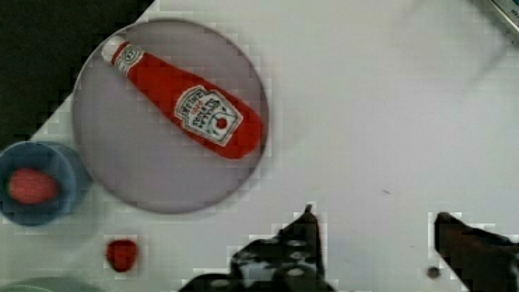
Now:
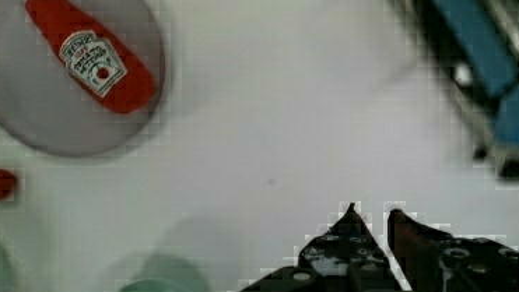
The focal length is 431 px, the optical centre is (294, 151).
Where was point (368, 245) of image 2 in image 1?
on the gripper
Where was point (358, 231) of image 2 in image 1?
on the gripper
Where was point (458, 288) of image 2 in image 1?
on the gripper
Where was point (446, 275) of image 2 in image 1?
on the gripper
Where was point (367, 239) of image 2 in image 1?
on the gripper
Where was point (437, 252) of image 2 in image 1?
on the gripper
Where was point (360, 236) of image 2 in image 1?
on the gripper
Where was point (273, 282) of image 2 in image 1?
on the gripper
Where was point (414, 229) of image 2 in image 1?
on the gripper
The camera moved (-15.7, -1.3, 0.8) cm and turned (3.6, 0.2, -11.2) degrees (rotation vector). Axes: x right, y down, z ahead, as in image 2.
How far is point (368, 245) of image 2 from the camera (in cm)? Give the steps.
In image 1: it moves with the camera, so can't triangulate
Estimated depth ≈ 13.3 cm
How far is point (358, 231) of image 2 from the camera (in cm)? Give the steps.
In image 1: it moves with the camera, so can't triangulate
Estimated depth ≈ 14.6 cm
